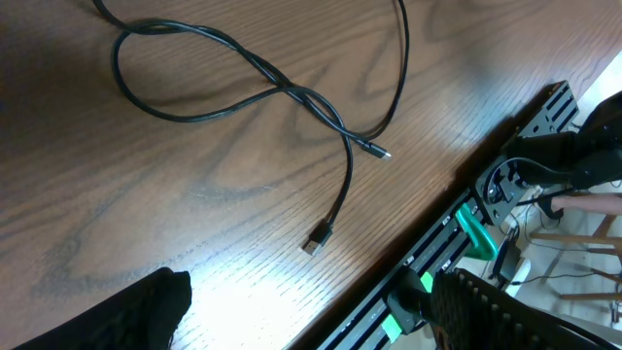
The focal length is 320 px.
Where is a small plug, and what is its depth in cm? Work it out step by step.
Pixel: (323, 231)
Edge pixels: (306, 252), (329, 224)
Size in the image = sqrt((329 - 306)**2 + (252 - 224)**2) = 36 px
Actual size ~ 3.5 cm
Distance = focal length * actual size / size in the image = 320 * 3.5 / 36 = 31.1 cm
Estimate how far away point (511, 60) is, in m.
0.47
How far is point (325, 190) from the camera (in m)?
0.31
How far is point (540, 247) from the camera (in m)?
1.91
